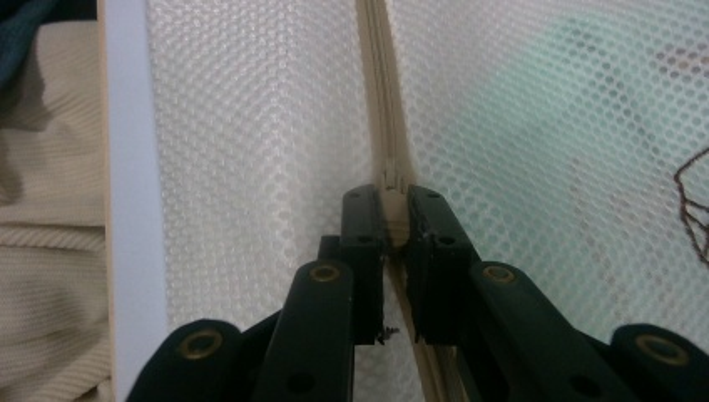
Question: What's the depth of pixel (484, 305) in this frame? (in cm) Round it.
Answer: About 6 centimetres

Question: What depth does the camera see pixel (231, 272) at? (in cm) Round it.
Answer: About 12 centimetres

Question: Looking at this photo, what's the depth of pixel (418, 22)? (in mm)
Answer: About 143 millimetres

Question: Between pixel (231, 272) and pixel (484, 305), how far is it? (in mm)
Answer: About 88 millimetres

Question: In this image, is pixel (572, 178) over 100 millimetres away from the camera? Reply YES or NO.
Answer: YES

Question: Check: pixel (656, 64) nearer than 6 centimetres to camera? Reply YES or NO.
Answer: NO

